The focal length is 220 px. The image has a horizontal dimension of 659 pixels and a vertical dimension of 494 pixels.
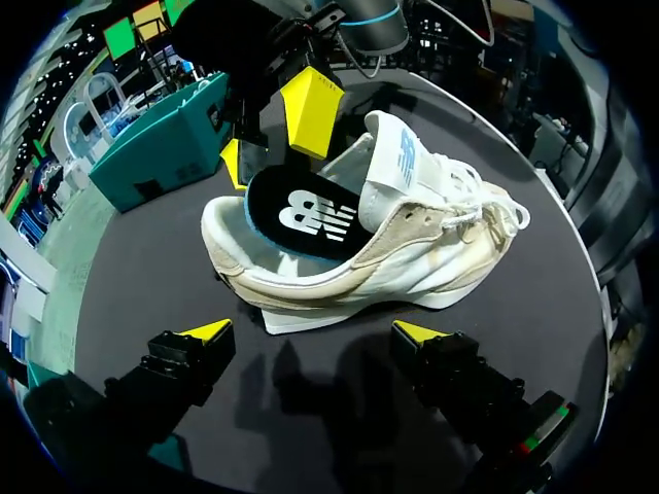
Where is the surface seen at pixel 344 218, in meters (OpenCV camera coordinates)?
(0.013, -0.017, 0.129)

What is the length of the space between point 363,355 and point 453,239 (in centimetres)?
11.7

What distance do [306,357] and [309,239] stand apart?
11.3 centimetres

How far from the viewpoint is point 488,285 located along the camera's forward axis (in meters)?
0.175

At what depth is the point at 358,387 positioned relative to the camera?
151mm

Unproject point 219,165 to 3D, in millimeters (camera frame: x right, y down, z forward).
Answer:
(-190, -150, 351)

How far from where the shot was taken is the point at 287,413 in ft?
0.471

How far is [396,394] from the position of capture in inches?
5.58

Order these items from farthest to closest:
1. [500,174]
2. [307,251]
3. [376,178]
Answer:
1. [500,174]
2. [307,251]
3. [376,178]

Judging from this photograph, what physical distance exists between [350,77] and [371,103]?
0.954ft

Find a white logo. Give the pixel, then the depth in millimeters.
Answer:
(305,212), 119 millimeters

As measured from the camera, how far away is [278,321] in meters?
0.171

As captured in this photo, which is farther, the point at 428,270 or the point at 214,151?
the point at 214,151

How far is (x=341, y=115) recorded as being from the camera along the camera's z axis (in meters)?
0.392

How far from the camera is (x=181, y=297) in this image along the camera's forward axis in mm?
216

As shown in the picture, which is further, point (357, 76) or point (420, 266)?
point (357, 76)

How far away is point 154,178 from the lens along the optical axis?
30.4cm

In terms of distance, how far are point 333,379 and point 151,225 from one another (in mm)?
371
